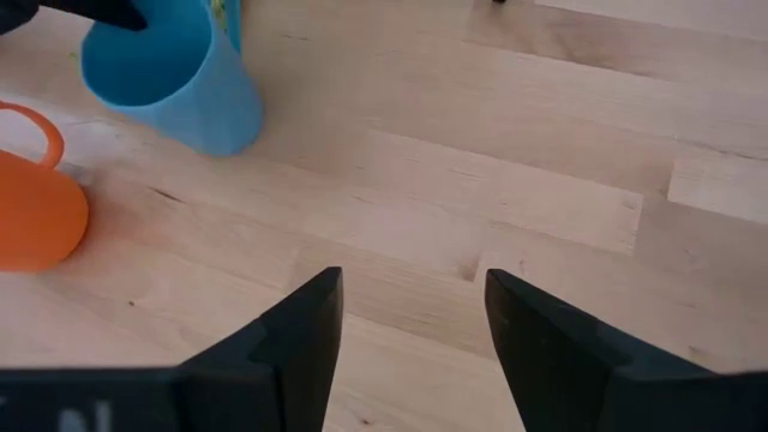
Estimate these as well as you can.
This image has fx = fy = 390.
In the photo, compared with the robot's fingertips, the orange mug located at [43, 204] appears higher.
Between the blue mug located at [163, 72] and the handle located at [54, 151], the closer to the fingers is the blue mug.
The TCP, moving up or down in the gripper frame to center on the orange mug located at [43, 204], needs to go 3.4 centimetres down.
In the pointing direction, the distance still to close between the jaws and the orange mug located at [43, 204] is 16.8 centimetres.
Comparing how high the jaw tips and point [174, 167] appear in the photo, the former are lower.
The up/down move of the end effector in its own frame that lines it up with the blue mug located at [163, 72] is 5.5 centimetres up.
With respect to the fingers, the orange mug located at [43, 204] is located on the left.
